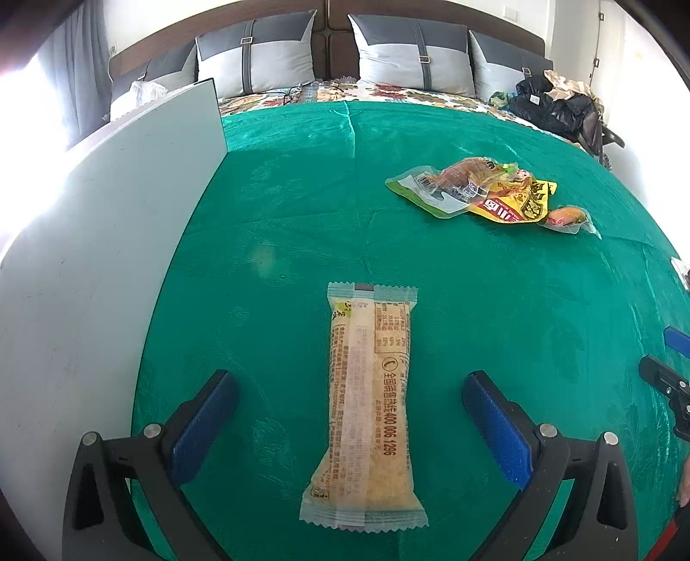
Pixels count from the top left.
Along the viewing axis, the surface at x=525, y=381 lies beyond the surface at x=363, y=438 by 2.6 cm.
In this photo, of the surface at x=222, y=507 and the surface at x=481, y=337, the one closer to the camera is the surface at x=222, y=507.
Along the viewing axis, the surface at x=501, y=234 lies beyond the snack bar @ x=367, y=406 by 8.3 cm.
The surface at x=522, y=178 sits 20.5 cm from the camera.
